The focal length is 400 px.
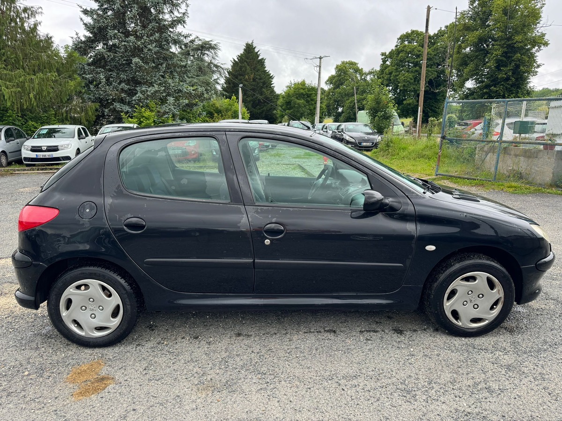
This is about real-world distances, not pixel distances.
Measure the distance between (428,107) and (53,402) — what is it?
56.8 meters

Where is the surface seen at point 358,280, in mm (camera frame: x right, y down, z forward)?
(588, 528, 3021)

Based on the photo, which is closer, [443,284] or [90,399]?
[90,399]

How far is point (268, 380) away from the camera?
2625 millimetres

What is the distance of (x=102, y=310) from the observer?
2.95m

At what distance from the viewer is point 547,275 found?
4.41m

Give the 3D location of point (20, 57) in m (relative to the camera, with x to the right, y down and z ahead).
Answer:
(-11.05, -6.51, 17.02)

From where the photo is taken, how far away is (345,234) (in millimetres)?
2910

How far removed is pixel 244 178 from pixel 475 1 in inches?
1654

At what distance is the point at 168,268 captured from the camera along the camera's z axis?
295 centimetres

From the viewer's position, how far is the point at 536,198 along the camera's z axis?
8742 mm

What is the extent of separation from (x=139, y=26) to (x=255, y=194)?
24.8m

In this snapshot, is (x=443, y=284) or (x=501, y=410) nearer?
(x=501, y=410)

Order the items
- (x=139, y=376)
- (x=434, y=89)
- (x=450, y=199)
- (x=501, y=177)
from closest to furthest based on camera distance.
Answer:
(x=139, y=376), (x=450, y=199), (x=501, y=177), (x=434, y=89)

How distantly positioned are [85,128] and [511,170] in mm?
16226

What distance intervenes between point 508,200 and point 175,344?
313 inches

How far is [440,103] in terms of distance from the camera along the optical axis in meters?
52.9

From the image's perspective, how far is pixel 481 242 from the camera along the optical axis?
2.97 metres

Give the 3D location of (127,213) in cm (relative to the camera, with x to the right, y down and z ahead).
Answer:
(-110, 2, 288)

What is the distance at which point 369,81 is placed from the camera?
253 feet

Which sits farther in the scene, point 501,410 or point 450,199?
point 450,199

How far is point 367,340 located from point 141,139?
2326mm

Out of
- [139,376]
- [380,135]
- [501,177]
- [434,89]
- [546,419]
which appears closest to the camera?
[546,419]
